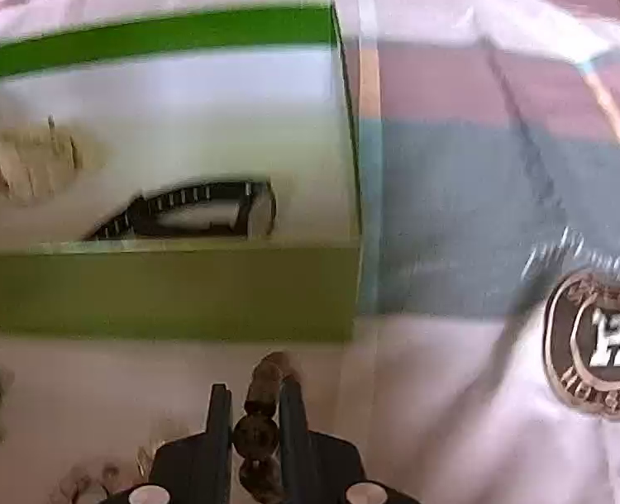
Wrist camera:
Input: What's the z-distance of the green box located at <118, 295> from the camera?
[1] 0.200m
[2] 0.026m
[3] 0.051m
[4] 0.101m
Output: [1] 0.200m
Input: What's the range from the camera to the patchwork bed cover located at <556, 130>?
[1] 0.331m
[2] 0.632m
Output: [1] 0.331m
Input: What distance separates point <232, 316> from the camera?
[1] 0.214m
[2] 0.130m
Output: [1] 0.214m
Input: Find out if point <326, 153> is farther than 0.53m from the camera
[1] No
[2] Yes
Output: [1] No
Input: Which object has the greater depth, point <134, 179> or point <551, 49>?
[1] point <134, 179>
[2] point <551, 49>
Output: [2] point <551, 49>
